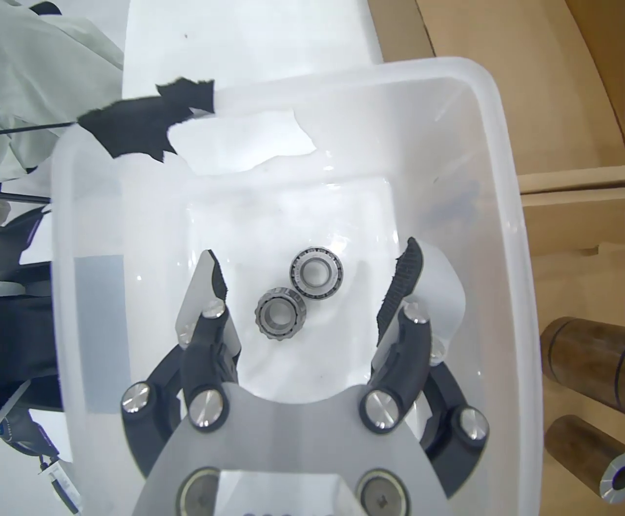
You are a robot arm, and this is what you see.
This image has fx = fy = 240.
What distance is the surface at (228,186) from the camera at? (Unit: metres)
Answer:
0.192
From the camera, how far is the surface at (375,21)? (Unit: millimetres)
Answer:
176
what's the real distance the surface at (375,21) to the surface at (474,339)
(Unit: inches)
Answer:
9.4
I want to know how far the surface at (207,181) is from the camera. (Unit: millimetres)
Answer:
192
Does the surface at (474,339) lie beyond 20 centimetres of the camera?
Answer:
nope
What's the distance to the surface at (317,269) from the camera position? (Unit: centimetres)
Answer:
17.9
